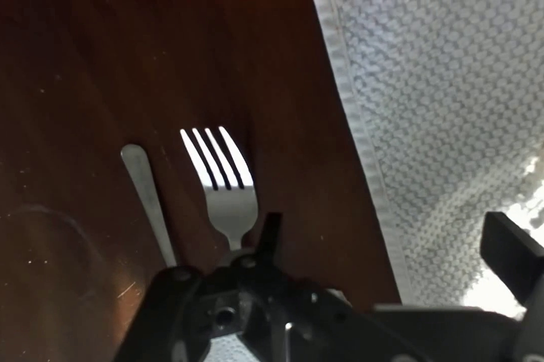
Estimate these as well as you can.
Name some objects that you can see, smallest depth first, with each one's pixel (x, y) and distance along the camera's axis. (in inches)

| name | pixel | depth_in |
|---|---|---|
| silver utensil handle | [135, 158] | 7.6 |
| silver metal fork | [232, 207] | 7.7 |

